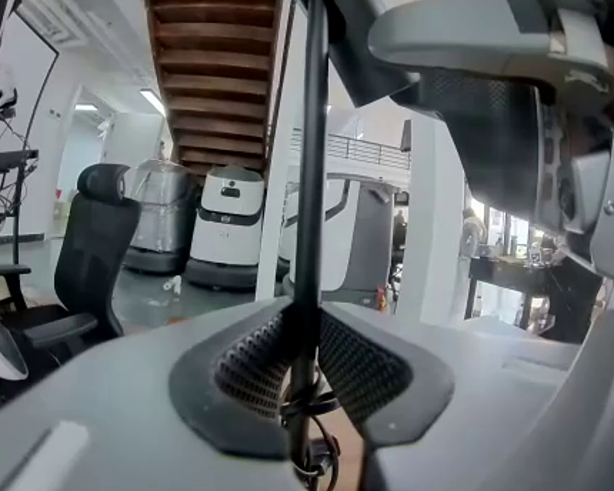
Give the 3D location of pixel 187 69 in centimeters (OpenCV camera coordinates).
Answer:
(-126.9, -176.6, 157.7)

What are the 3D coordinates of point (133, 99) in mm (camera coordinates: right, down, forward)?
(-2915, -2250, 2421)

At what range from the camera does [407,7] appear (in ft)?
0.170

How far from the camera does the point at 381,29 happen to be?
62mm

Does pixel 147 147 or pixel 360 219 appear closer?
pixel 360 219

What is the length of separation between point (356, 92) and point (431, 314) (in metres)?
1.304

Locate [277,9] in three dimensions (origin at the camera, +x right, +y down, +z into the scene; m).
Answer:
(-0.245, -1.895, 1.090)

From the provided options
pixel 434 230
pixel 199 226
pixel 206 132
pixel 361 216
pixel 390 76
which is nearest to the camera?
pixel 390 76

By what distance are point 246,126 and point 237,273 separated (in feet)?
5.743

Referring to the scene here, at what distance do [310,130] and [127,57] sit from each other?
3.311m

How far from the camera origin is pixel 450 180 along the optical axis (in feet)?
3.377

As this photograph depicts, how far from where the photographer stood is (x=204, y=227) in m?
1.773

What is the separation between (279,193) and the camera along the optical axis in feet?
3.717

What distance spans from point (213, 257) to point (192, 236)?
1.831ft

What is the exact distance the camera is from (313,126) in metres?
0.091

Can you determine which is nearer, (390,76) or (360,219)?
(390,76)

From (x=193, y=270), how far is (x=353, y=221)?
140.2 centimetres

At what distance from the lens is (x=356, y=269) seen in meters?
1.512

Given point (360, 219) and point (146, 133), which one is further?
point (146, 133)

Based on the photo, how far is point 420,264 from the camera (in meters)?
1.148

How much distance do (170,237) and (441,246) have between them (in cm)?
219.1

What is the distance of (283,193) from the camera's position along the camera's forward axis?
113.7cm

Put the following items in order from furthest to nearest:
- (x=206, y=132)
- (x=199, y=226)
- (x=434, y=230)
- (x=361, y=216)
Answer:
(x=206, y=132), (x=199, y=226), (x=361, y=216), (x=434, y=230)
